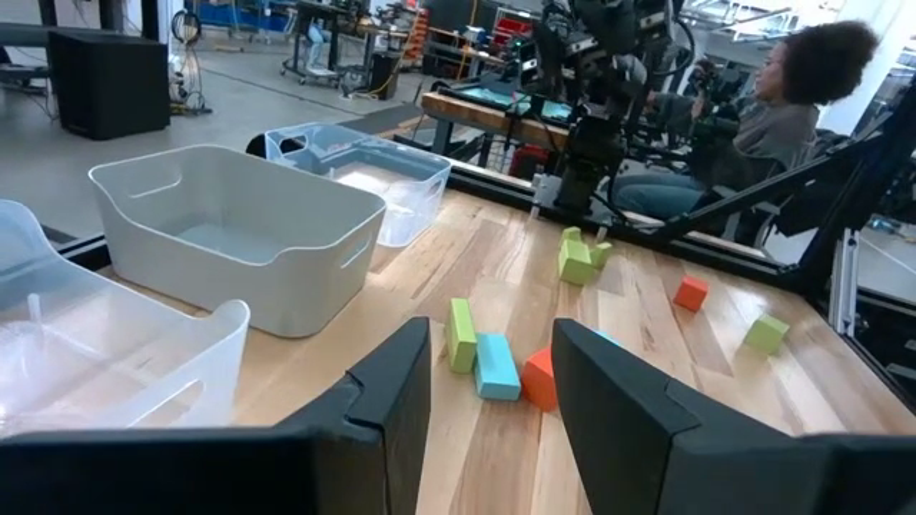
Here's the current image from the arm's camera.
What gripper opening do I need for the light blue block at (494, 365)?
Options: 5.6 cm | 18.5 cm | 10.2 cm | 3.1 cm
3.1 cm

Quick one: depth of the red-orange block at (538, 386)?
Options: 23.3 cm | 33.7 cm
33.7 cm

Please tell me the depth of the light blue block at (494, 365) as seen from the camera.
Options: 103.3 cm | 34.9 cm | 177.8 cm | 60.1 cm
34.9 cm

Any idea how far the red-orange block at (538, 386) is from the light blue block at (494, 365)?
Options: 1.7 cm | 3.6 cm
3.6 cm

